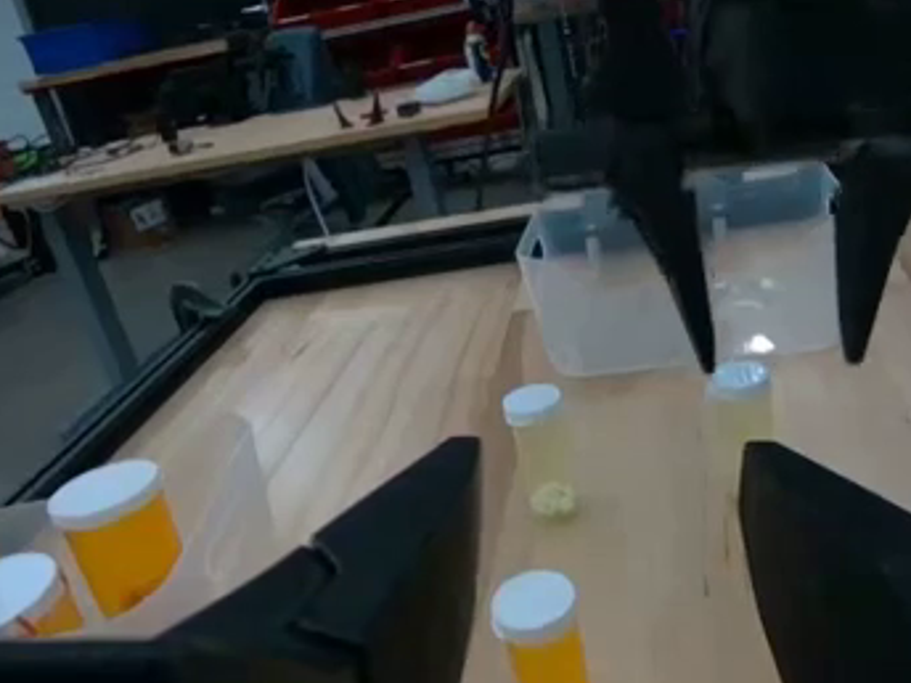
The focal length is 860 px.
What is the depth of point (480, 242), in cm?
78.3
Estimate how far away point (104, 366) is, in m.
3.074
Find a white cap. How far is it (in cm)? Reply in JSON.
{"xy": [104, 493], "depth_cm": 31.9}
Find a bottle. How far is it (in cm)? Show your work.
Pixel: (533, 607)
Edge pixels: (515, 675), (583, 663)
Span in the image = √((583 − 515)² + (675 − 663)²) = 69 px
Actual span ≈ 2.1 cm
Depth = focal length × actual span ÷ span in the image = 860 × 2.1 ÷ 69 = 26.2 cm
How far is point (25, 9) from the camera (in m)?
4.474
